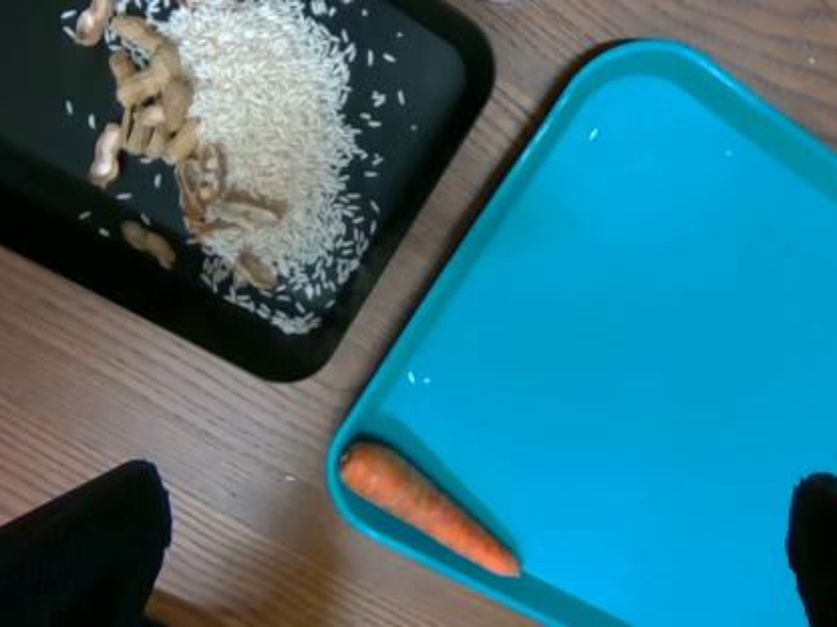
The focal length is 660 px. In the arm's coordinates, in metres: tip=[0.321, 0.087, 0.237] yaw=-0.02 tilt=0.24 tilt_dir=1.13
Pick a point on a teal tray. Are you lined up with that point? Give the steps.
Teal tray: pixel (705, 328)
Where the gripper would land: (431, 219)
Gap right in the picture ~ 0.148 m
Gap up in the picture ~ -0.059 m
Picture right, in the arm's axes = (cos(yaw), sin(yaw)) = (cos(-0.02), sin(-0.02)) = (1.000, -0.020)
Picture up, in the arm's axes = (-sin(yaw), cos(yaw)) = (0.020, 1.000)
Move = gap right * picture right + gap up * picture up = 0.148 * (1.000, -0.020) + (-0.059) * (0.020, 1.000) = (0.147, -0.062) m
Goal = tip + move = (0.321, 0.087) + (0.147, -0.062) = (0.468, 0.025) m
Distance to move = sqrt(0.147**2 + (-0.062)**2) = 0.160 m
Lined up (within 0.02 m)? 0.160 >= 0.02, so no
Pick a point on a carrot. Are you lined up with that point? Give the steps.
Carrot: pixel (379, 475)
Where the gripper would land: (431, 219)
Gap right in the picture ~ -0.028 m
Gap up in the picture ~ -0.130 m
Picture right, in the arm's axes = (cos(yaw), sin(yaw)) = (cos(-0.02), sin(-0.02)) = (1.000, -0.020)
Picture up, in the arm's axes = (-sin(yaw), cos(yaw)) = (0.020, 1.000)
Move = gap right * picture right + gap up * picture up = -0.028 * (1.000, -0.020) + (-0.130) * (0.020, 1.000) = (-0.031, -0.129) m
Goal = tip + move = (0.321, 0.087) + (-0.031, -0.129) = (0.290, -0.042) m
Distance to move = sqrt((-0.031)**2 + (-0.129)**2) = 0.133 m
Lined up (within 0.02 m)? 0.133 >= 0.02, so no
